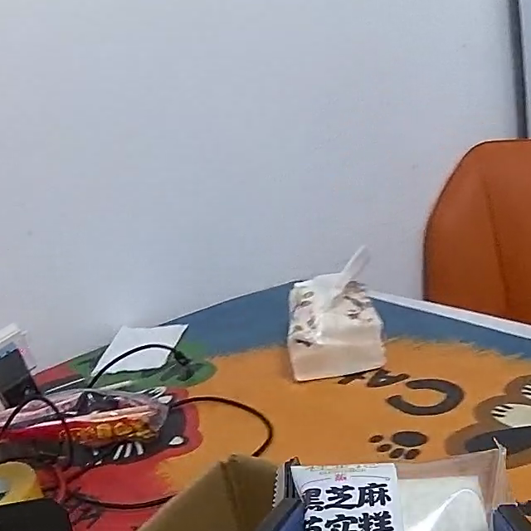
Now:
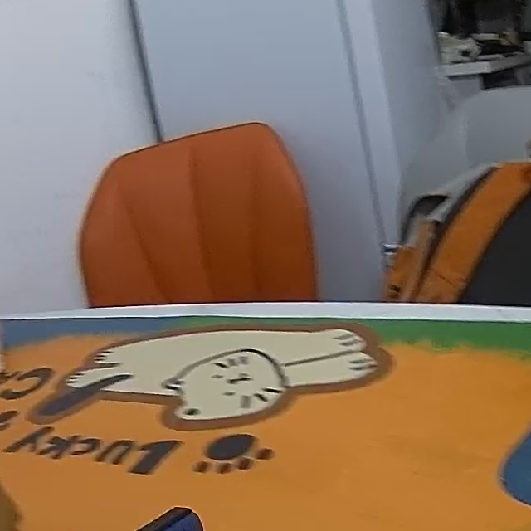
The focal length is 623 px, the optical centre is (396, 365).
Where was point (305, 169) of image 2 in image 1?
out of view
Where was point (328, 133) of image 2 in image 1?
out of view
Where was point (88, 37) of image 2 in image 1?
[465, 7]
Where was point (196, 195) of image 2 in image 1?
out of view
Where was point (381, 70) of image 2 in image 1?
out of view
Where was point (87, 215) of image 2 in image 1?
[441, 197]
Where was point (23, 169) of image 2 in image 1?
[384, 130]
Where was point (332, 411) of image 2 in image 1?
out of view
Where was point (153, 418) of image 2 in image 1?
out of view
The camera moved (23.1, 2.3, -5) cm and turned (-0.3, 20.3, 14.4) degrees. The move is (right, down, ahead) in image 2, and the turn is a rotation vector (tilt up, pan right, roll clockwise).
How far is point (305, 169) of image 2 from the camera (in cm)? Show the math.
Same point in image 1: out of view, so can't triangulate
Depth ~ 117.8 cm
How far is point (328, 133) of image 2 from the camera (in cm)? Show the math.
Same point in image 1: out of view, so can't triangulate
Depth ~ 113.0 cm
